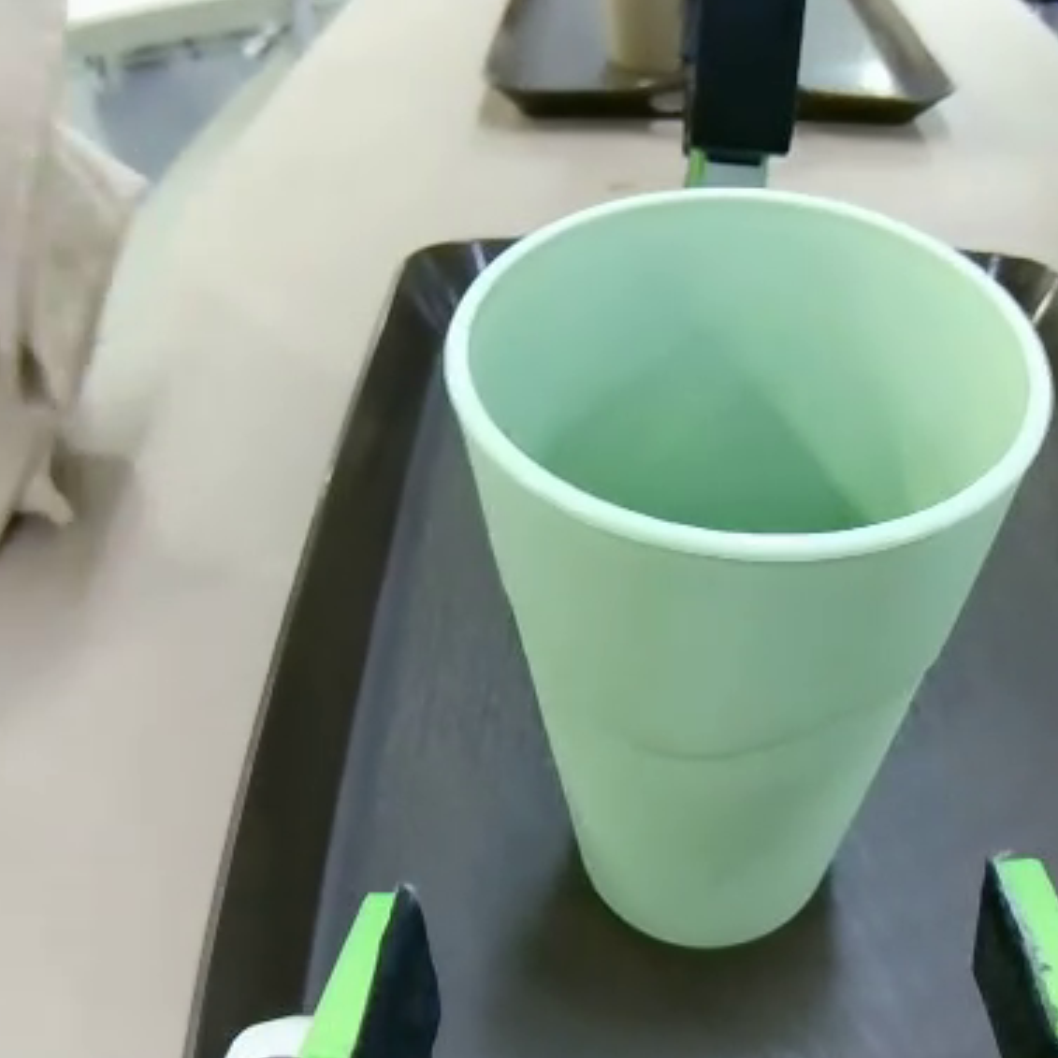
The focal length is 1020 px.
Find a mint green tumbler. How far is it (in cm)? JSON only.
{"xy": [756, 413], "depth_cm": 19.9}
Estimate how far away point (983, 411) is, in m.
0.156
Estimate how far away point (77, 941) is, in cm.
24.3
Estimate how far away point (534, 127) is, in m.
0.564
